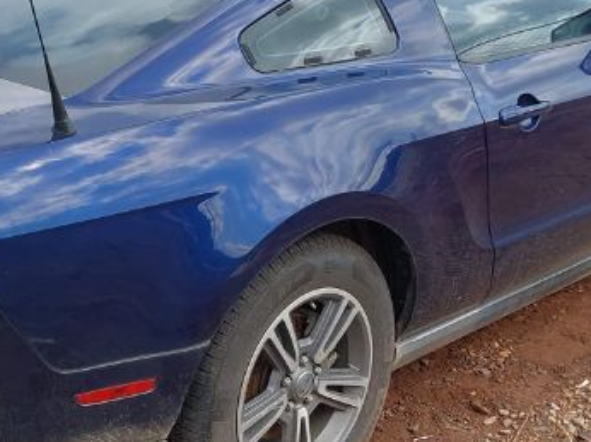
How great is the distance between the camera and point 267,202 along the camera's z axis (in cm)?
263

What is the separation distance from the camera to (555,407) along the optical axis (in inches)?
146

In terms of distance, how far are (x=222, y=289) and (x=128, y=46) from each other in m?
0.64

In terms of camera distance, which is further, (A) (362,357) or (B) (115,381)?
(A) (362,357)

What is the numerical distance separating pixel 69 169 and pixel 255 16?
751 millimetres

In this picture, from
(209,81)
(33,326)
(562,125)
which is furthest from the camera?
(562,125)

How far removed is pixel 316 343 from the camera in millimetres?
2923

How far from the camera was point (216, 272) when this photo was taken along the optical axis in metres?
2.53

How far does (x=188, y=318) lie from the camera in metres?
2.52

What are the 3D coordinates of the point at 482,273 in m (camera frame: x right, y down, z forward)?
(0.54, 0.15, 3.39)

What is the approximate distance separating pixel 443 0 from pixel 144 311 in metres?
1.44

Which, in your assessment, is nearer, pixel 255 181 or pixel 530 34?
pixel 255 181

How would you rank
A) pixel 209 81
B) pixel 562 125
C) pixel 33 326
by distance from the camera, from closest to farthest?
pixel 33 326, pixel 209 81, pixel 562 125

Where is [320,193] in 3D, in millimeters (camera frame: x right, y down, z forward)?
(58, -65, 2740)

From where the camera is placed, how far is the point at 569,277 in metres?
3.89

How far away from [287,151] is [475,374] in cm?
148

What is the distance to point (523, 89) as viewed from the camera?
3433mm

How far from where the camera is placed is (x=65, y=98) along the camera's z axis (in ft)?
8.30

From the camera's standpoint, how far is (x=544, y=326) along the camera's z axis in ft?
14.0

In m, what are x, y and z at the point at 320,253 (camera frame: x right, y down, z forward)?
(0.06, 0.08, 2.81)

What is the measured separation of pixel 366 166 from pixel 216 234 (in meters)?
0.52

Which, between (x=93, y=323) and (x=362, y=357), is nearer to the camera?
(x=93, y=323)

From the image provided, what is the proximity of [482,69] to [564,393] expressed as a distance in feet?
3.75
